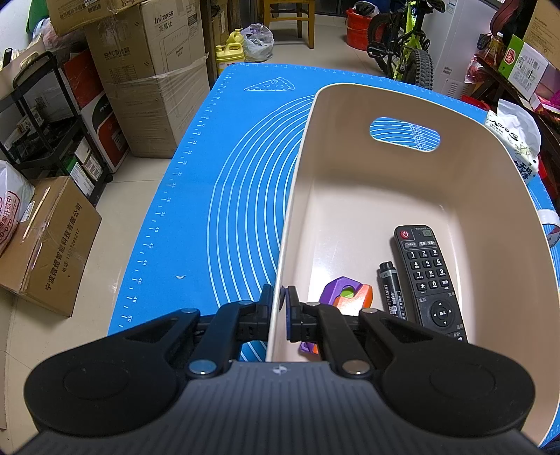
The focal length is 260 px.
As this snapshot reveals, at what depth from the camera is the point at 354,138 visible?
25.1 cm

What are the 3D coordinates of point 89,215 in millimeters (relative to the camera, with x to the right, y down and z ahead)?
(-657, -45, 716)

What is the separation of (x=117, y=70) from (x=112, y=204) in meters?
0.489

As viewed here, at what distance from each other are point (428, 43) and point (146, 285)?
1.103 meters

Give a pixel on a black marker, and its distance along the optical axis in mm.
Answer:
[391, 290], 218 mm

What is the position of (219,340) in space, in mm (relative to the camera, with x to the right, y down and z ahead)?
(-18, 33, 71)

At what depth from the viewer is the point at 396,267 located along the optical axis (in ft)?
0.785

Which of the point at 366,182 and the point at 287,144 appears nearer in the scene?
the point at 366,182

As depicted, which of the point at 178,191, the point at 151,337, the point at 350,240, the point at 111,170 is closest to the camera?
the point at 151,337

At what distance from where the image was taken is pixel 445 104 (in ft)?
1.401

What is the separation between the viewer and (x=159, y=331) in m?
0.071

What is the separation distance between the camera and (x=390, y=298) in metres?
0.216

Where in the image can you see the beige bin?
(298, 182)

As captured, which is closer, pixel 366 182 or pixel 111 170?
pixel 366 182

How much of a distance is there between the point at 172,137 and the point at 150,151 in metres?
0.149

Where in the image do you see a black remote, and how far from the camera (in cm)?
(425, 276), 21.5 cm

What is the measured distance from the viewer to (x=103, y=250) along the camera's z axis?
2.406ft

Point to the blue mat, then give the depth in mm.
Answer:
(217, 195), 282 mm

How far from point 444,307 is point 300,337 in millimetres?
173

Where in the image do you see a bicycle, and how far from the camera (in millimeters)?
(402, 46), 731 millimeters

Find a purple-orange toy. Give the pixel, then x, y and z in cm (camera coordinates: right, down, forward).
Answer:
[345, 298], at (5.2, 5.7, 20.3)

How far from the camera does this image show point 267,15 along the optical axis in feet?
4.346

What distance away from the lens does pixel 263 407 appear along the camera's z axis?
0.045 meters
